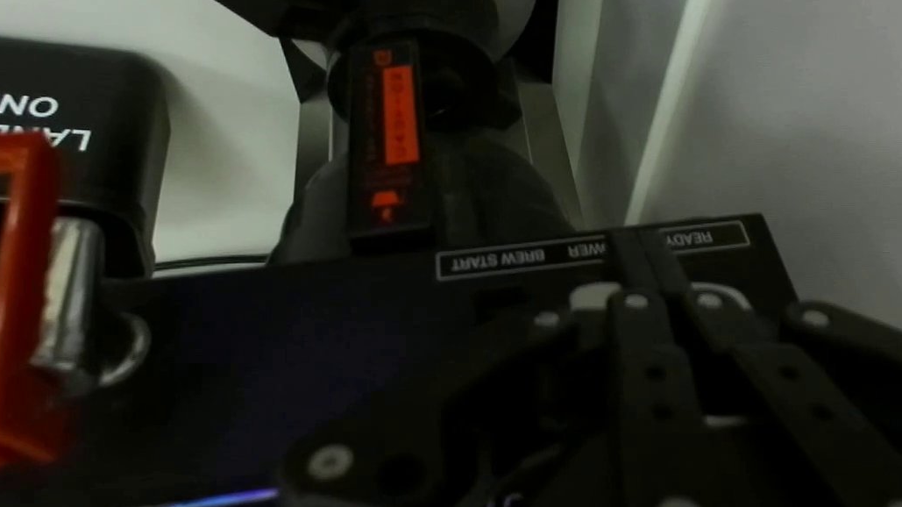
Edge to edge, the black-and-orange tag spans 0.022 meters.
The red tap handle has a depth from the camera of 0.121 meters.
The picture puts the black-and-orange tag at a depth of 0.202 meters.
